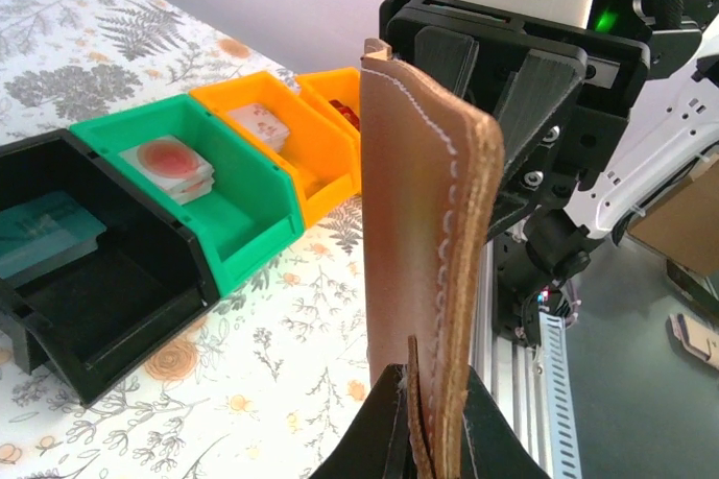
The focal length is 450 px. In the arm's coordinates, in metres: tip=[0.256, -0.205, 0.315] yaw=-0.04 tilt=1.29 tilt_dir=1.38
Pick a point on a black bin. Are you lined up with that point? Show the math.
Black bin: at (90, 317)
Spot straight below the gripper: below the image
Gap right in the image ≈ -0.144 m
Gap up in the image ≈ 0.161 m
Image right, in the arm's axes = (cos(yaw), sin(yaw)) = (cos(-0.04), sin(-0.04)) = (0.999, -0.040)
Image up, in the arm's axes = (-sin(yaw), cos(yaw)) = (0.040, 0.999)
Move = gap right * image right + gap up * image up = -0.144 * (0.999, -0.040) + 0.161 * (0.040, 0.999) = (-0.137, 0.167) m
Target = tip + move = (0.256, -0.205) + (-0.137, 0.167) = (0.119, -0.038) m
Distance to move = sqrt((-0.137)^2 + 0.167^2) = 0.216 m
Lined up (within 0.02 m)? 0.216 >= 0.02, so no
